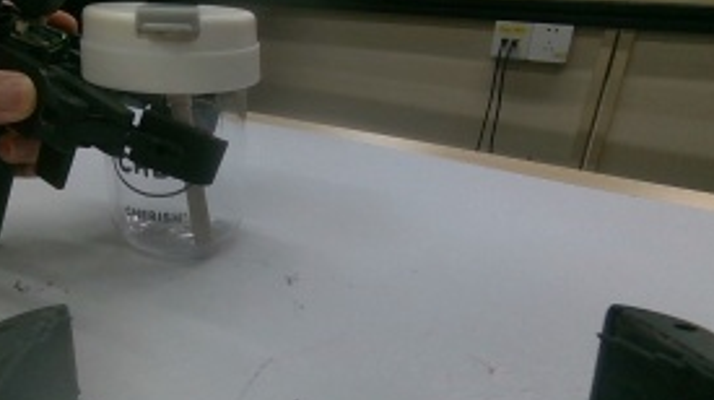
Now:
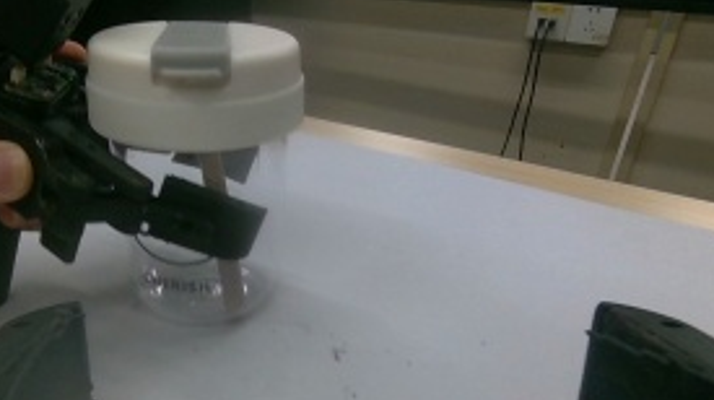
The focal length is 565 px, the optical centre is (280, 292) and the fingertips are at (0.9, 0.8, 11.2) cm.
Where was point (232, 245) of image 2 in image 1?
[199, 168]
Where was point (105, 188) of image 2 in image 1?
[95, 114]
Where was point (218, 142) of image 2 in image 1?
[189, 86]
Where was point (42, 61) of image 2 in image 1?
[42, 20]
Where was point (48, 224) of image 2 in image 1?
[47, 141]
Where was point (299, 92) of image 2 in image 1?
[256, 53]
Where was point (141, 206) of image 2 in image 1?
[124, 131]
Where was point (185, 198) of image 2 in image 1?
[161, 127]
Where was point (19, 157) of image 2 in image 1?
[26, 83]
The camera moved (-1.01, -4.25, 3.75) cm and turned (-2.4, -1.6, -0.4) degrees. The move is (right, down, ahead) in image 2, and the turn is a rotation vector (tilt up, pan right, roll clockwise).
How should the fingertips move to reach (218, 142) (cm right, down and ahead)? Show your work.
Same point in image 1: (189, 86)
Lens distortion: small
Corrected for the turn = (189, 86) rotated by (2.4, 1.6, 0.4) degrees = (205, 59)
Shift in y = 59 - 142 = -83 px
Pixels from centre = 59 - 292 = -233 px
Depth = (focal length * move down - pixels from centre * move ahead) / shift = (565 * (-4.25) - (-233) * 3.75) / (-83) = (-2401.25 - (-873.75)) / (-83) = -1527.5 / (-83) = 18.4 cm
Right of the camera = (x - centre x) * depth / focal length = (218 - 280) * 18.4 / 565 = -2.0 cm
Down from the camera = (y - centre y) * depth / focal length = (142 - 292) * 18.4 / 565 = -4.9 cm
From the fingertips = (right, down, depth) - fingertips = (-2.0, -4.9, 18.4) - (0.9, 0.8, 11.2) = (-2.9, -5.7, 7.2) cm
Between the fingers? no
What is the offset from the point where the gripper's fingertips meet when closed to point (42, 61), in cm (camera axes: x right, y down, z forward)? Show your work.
Same point in image 1: (42, 20)
Lens distortion: small
Corrected for the turn = (42, 20) rotated by (2.4, 1.6, 0.4) degrees = (58, -8)
Shift in y = -8 - 61 = -69 px
Pixels from centre = -8 - 292 = -300 px
Depth = (focal length * move down - pixels from centre * move ahead) / shift = (565 * (-4.25) - (-300) * 3.75) / (-69) = (-2401.25 - (-1125)) / (-69) = -1276.25 / (-69) = 18.5 cm
Right of the camera = (x - centre x) * depth / focal length = (42 - 280) * 18.5 / 565 = -7.8 cm
Down from the camera = (y - centre y) * depth / focal length = (61 - 292) * 18.5 / 565 = -7.6 cm
From the fingertips = (right, down, depth) - fingertips = (-7.8, -7.6, 18.5) - (0.9, 0.8, 11.2) = (-8.7, -8.4, 7.3) cm
Between the fingers? no
